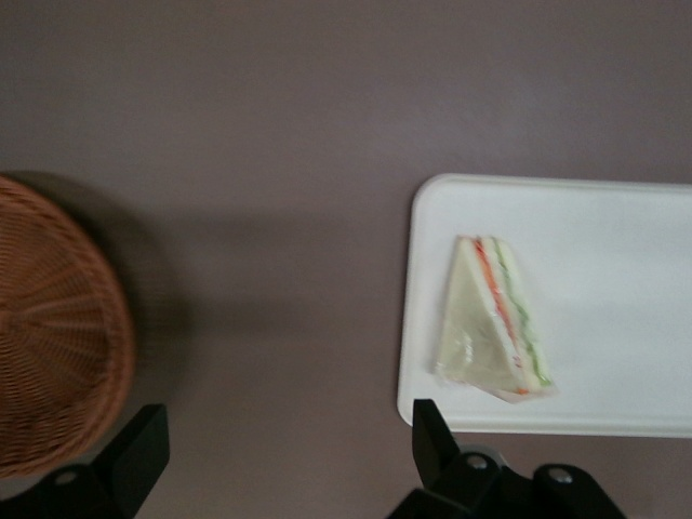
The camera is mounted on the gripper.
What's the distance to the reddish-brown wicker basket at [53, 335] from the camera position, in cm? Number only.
40.8
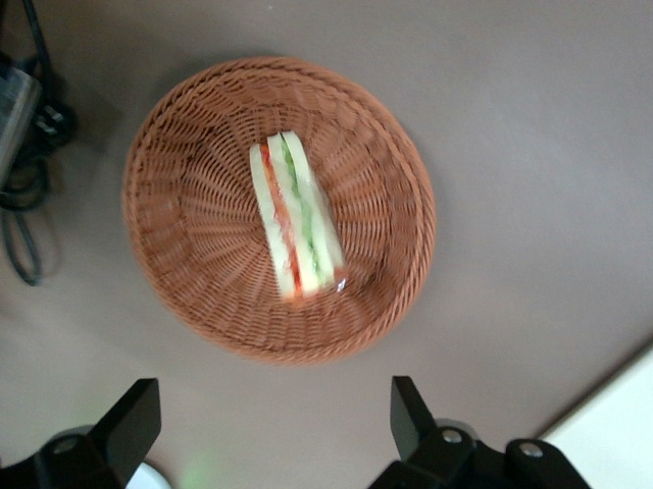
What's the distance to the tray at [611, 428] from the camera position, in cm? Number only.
45.0
